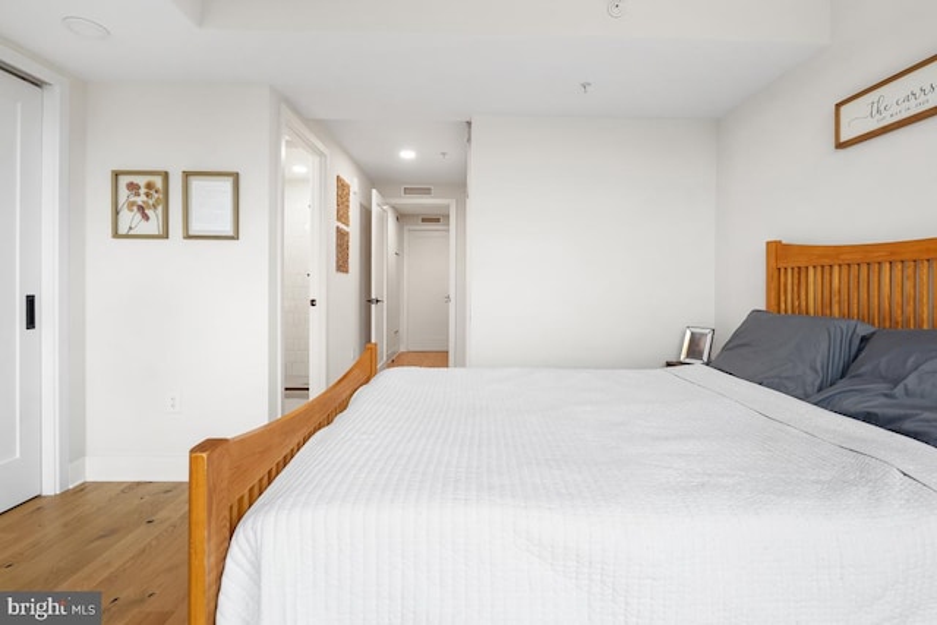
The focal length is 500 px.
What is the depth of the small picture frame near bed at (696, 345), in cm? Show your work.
Edge pixels: (699, 326), (694, 363)
Actual span ≈ 24.0 cm
Apparent span = √((699 - 694)² + (363 - 326)²) = 37 px
Distance from the camera = focal length × actual span / apparent span = 500 × 24.0 / 37 = 324.3 cm
